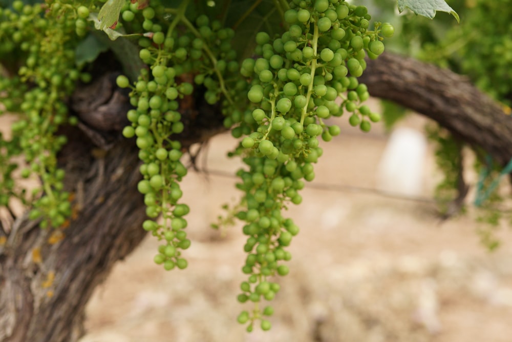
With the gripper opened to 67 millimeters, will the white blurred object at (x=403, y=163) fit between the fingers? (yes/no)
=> no
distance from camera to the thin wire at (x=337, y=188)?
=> 986 millimeters
